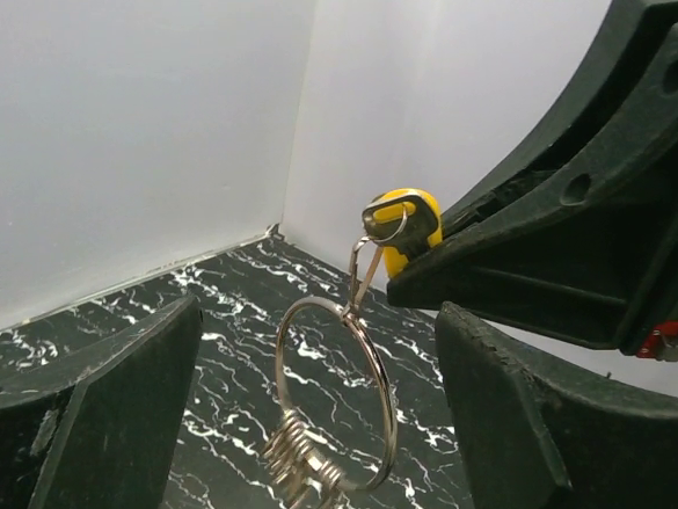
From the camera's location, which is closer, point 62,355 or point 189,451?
point 189,451

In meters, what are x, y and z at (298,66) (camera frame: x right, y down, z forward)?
(-0.077, -0.353, 0.850)

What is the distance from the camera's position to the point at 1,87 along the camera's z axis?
1.628 ft

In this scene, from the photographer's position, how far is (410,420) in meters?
0.559

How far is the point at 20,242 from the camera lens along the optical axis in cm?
57.1

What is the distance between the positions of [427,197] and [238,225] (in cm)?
78.7

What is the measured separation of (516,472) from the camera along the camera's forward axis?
8.8 centimetres

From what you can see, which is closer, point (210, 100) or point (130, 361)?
point (130, 361)

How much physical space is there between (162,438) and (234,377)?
0.477 m

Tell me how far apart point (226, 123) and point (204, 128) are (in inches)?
1.83

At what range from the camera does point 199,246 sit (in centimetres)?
83.5

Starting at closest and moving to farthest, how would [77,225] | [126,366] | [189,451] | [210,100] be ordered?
[126,366]
[189,451]
[77,225]
[210,100]

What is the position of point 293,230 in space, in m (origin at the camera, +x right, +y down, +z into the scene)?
(-0.100, -0.054, 1.003)

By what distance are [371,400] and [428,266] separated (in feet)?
1.483

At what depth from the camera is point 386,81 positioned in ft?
2.525

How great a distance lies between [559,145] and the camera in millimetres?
140

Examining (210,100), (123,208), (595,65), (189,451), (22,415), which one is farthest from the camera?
(210,100)

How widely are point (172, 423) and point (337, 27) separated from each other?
2.671 feet

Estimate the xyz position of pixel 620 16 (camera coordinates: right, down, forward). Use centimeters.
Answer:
(7.7, -6.5, 12.6)

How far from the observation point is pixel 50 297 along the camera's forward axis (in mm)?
623

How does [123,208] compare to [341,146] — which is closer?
[123,208]

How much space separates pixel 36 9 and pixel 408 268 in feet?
1.849

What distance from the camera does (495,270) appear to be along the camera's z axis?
15.9 centimetres
